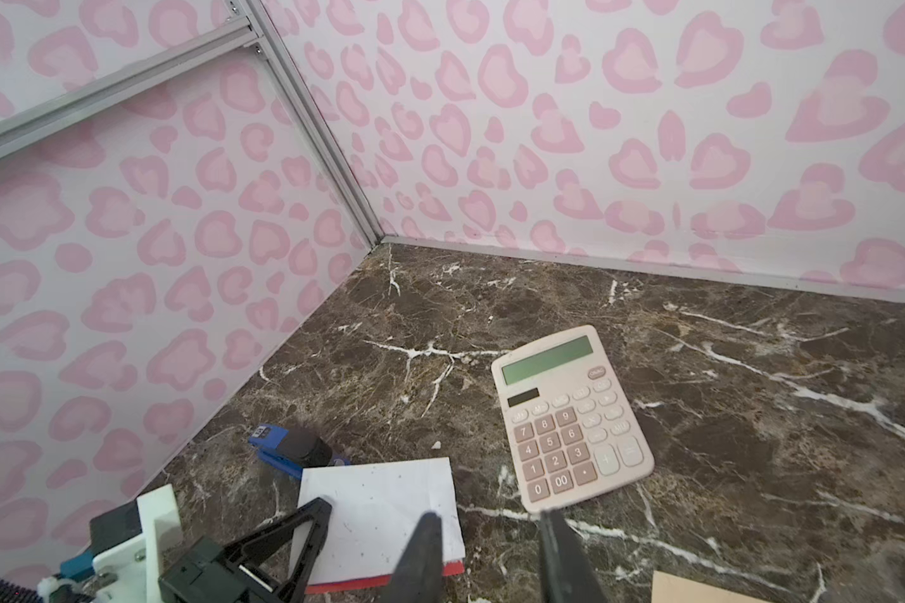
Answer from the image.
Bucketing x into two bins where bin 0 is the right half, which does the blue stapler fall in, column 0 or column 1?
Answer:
column 1
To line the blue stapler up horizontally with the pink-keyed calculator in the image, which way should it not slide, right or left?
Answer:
left
